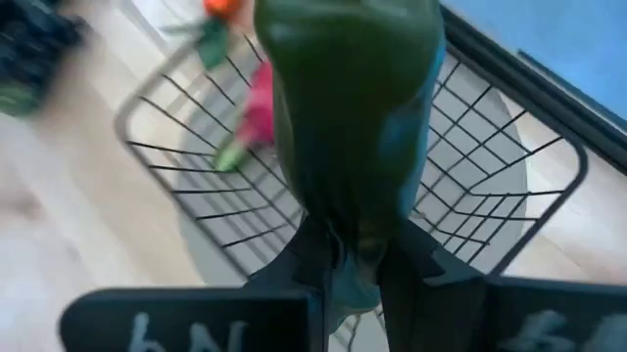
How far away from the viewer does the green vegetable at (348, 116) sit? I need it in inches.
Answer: 3.1
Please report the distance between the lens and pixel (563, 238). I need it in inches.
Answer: 12.2
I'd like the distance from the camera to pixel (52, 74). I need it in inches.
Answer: 16.3
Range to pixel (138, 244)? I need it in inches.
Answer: 14.3
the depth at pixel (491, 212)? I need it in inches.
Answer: 12.6
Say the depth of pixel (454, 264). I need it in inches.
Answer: 2.6
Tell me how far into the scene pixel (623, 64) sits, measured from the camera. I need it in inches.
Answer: 13.2
